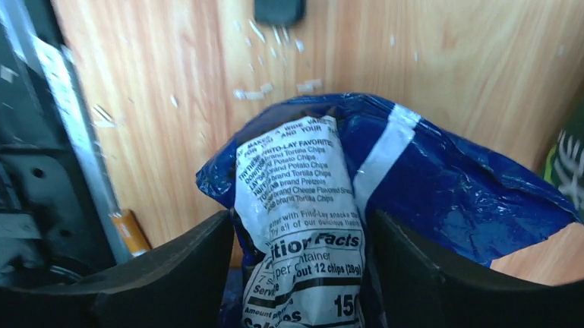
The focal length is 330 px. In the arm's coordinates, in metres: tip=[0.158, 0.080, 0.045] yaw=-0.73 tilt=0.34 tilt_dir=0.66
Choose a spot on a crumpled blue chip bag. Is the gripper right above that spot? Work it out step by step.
Crumpled blue chip bag: pixel (301, 228)
Spot straight below the gripper: (289, 219)
Gap right in the picture ~ 0.005 m
Gap up in the picture ~ 0.023 m (measured parallel to the ground, though from here the point appears below the landing spot)
Picture right, in the arm's axes = (cos(yaw), sin(yaw)) = (cos(-0.73), sin(-0.73)) = (0.745, -0.667)
Picture up, in the arm's axes = (-sin(yaw), cos(yaw)) = (0.667, 0.745)
Move = gap right * picture right + gap up * picture up = 0.005 * (0.745, -0.667) + 0.023 * (0.667, 0.745) = (0.019, 0.014) m
New position = tip + move = (0.158, 0.080) + (0.019, 0.014) = (0.177, 0.094) m
Distance to move = sqrt(0.019**2 + 0.014**2) = 0.024 m
Lined up (within 0.02 m)? 0.024 >= 0.02, so no
